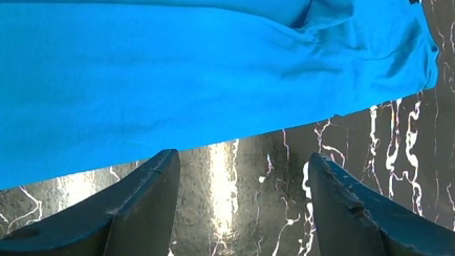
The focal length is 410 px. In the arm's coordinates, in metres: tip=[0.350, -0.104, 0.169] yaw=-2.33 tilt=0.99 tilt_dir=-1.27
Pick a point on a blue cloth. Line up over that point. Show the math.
Blue cloth: at (117, 7)
Spot straight below the gripper: (108, 128)
Gap right in the image ≈ 0.004 m
Gap up in the image ≈ 0.080 m
Image right, in the arm's axes = (cos(yaw), sin(yaw)) = (cos(-2.33), sin(-2.33)) = (-0.688, -0.725)
Image up, in the arm's axes = (-sin(yaw), cos(yaw)) = (0.725, -0.688)
Move = gap right × image right + gap up × image up = 0.004 × (-0.688, -0.725) + 0.080 × (0.725, -0.688) = (0.055, -0.058) m
Goal = tip + move = (0.350, -0.104) + (0.055, -0.058) = (0.405, -0.162) m
Length of the move = √(0.055² + (-0.058)²) = 0.080 m
Already lined up (within 0.02 m)? 0.080 ≥ 0.02, so no
